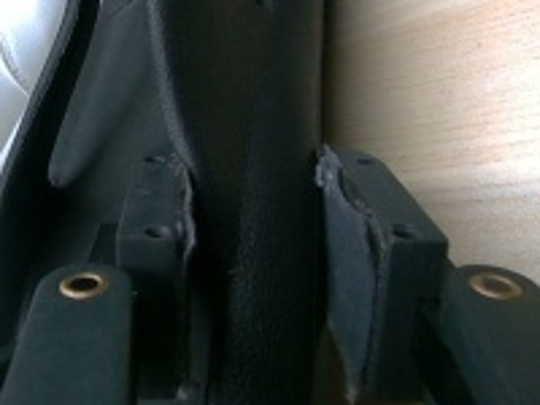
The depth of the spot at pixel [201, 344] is 8.6 centimetres.
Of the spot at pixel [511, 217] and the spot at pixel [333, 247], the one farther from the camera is the spot at pixel [511, 217].
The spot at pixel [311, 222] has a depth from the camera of 9.6 centimetres.
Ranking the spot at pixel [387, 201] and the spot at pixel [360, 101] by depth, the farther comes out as the spot at pixel [360, 101].
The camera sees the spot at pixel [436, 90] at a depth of 14.6 centimetres.
